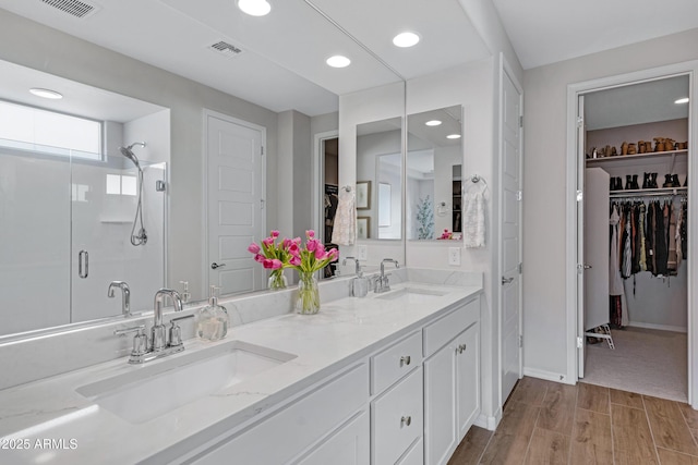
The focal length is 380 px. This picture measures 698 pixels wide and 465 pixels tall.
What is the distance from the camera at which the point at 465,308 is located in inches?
84.0

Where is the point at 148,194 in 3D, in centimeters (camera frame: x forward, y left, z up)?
(118, 62, 12)

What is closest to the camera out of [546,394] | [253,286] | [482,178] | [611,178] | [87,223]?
[87,223]

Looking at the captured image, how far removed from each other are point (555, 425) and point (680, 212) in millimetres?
3399

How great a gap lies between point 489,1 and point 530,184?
4.95 ft

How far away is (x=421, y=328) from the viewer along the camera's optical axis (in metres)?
1.64

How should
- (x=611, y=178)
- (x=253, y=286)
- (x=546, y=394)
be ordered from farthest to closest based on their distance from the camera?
(x=611, y=178), (x=546, y=394), (x=253, y=286)

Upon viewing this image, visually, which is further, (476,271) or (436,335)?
(476,271)

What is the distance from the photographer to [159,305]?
1.16m

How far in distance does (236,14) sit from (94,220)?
3.34ft

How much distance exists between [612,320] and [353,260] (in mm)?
4101

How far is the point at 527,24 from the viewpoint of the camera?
255 centimetres

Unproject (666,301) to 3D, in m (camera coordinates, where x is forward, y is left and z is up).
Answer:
(4.56, -3.82, -0.83)

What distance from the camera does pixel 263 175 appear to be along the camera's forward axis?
159cm

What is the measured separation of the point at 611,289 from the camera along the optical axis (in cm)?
455

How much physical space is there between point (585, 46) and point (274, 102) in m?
2.52

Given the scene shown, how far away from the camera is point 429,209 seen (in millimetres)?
2643

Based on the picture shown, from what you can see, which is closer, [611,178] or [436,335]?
[436,335]

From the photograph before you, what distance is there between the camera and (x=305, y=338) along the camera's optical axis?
52.1 inches

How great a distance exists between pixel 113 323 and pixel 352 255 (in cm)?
140

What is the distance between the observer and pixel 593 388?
2955mm

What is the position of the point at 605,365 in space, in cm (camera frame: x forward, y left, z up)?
(342, -231, -120)
